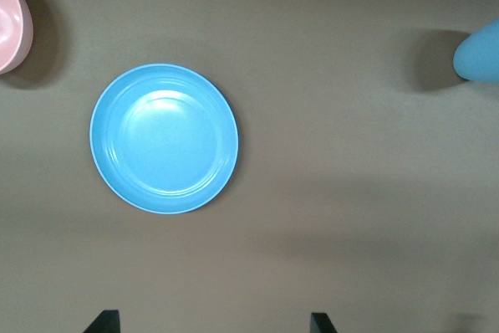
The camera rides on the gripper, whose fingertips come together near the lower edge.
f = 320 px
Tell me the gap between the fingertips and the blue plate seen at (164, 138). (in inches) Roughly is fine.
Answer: 13 inches.
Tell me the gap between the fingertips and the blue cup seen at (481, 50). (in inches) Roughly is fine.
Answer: 17 inches.
